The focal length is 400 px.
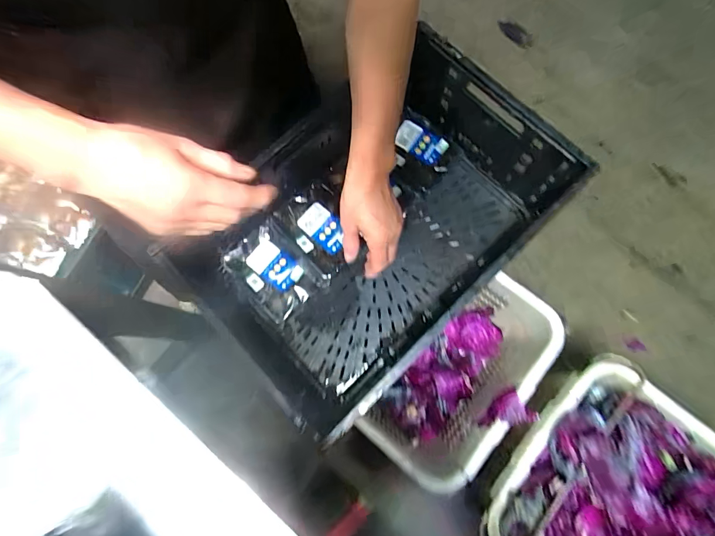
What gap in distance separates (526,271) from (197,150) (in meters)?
1.017

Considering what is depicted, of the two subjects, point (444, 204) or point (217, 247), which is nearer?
point (217, 247)

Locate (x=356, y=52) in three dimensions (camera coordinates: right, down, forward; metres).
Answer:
(0.000, -0.210, 0.385)

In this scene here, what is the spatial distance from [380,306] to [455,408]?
1.121ft

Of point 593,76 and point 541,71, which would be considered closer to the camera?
point 593,76

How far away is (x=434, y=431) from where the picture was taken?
35.29 inches

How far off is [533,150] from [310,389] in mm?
588

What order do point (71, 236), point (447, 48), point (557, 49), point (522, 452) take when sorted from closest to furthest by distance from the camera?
point (447, 48), point (522, 452), point (71, 236), point (557, 49)

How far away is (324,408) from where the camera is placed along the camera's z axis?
75.6 cm

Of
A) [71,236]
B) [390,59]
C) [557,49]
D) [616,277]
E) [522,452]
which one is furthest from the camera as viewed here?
[557,49]

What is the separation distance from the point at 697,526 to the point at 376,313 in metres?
0.665

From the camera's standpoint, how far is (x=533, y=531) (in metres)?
0.713

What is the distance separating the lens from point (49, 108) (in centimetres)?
27.8

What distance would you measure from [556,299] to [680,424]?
41.9cm

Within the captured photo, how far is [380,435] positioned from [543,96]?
1.049 m

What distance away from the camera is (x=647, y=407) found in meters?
0.740

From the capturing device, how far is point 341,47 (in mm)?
1262

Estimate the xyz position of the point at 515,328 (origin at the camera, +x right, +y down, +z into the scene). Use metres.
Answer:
(0.358, 0.137, 0.894)

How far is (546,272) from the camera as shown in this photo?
1.117 meters

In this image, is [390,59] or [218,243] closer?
[390,59]

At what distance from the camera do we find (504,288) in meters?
0.840

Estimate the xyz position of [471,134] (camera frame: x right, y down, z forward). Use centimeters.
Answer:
(22.3, -26.1, 77.3)

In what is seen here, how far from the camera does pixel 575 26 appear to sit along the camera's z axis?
112.5 cm
